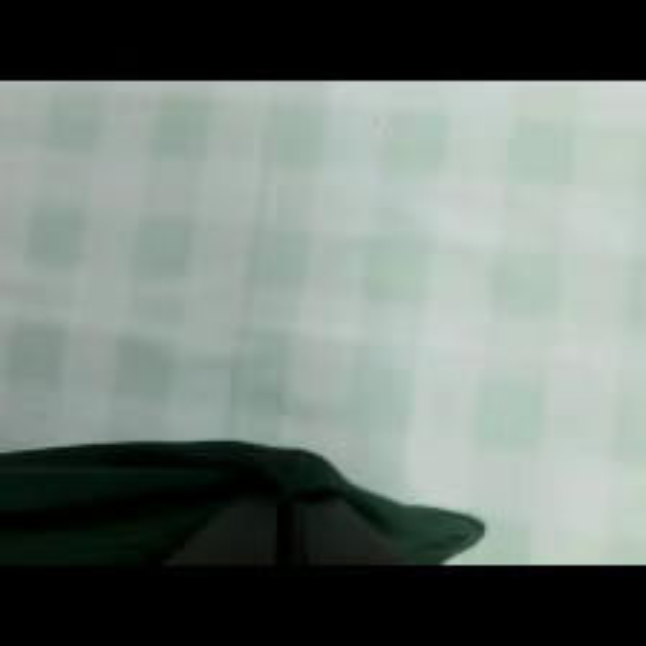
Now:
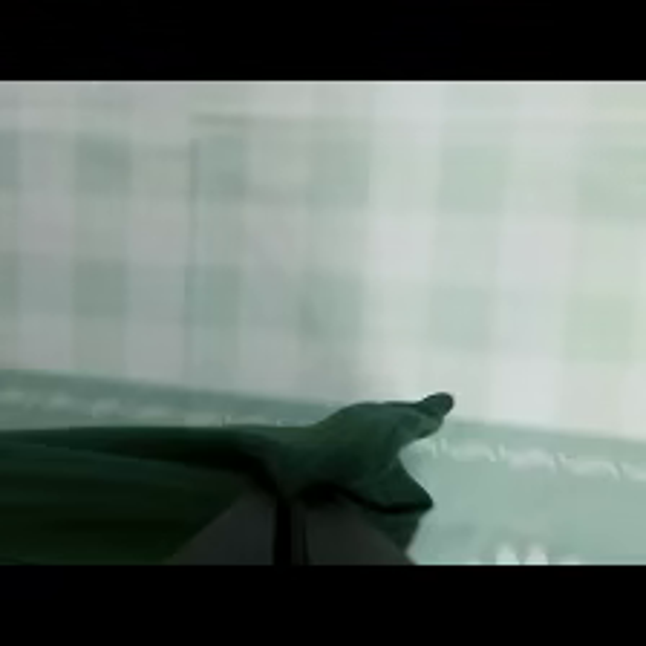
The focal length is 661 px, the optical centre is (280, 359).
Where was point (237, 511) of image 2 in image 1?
on the gripper
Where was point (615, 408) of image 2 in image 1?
out of view
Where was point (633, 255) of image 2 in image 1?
out of view
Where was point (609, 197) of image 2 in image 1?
out of view
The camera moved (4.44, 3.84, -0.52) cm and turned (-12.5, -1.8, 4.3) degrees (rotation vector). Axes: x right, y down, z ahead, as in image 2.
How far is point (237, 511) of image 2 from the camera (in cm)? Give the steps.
In image 1: it moves with the camera, so can't triangulate
Depth ≈ 15.9 cm
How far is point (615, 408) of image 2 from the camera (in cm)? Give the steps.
In image 1: out of view, so can't triangulate
Depth ≈ 41.1 cm
